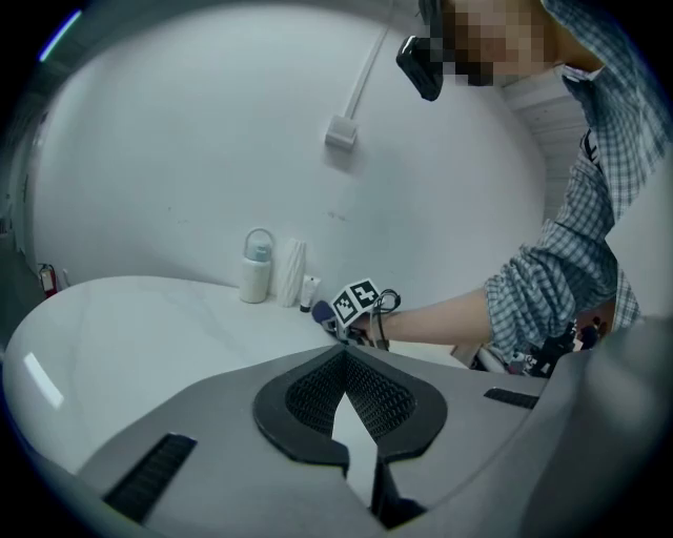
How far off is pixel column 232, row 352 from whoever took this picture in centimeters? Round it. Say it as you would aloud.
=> Twenty-five centimetres
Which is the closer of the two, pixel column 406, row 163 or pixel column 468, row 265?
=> Pixel column 406, row 163
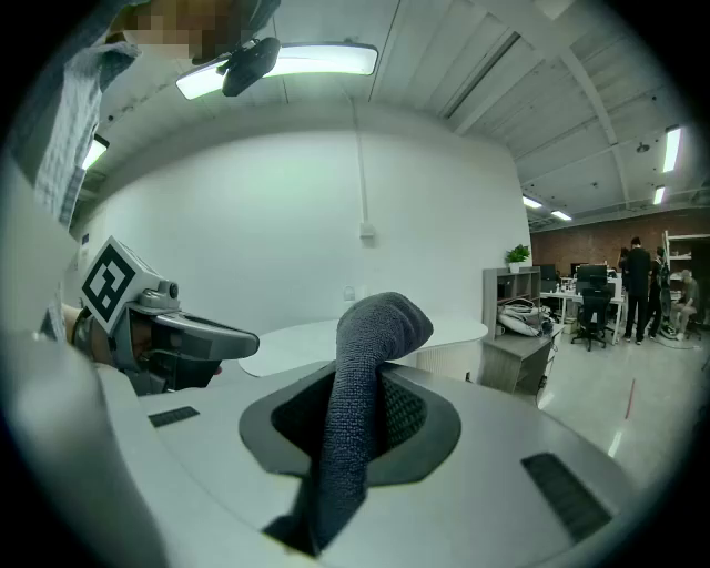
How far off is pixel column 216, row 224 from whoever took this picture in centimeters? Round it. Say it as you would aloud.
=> Ninety-four centimetres
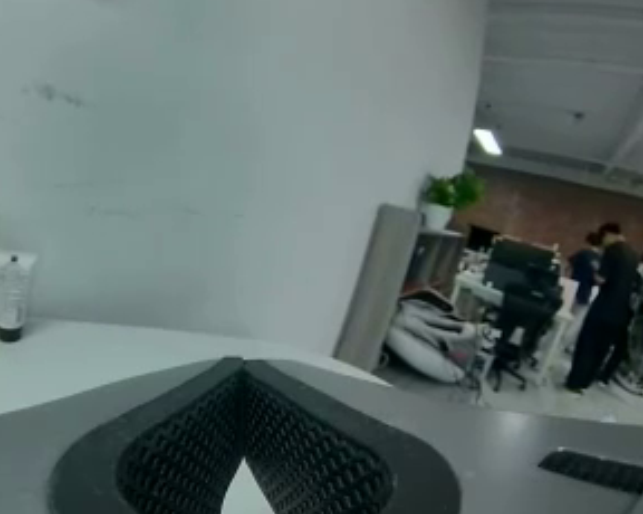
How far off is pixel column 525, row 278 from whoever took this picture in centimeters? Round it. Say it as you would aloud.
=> Two hundred ninety-two centimetres
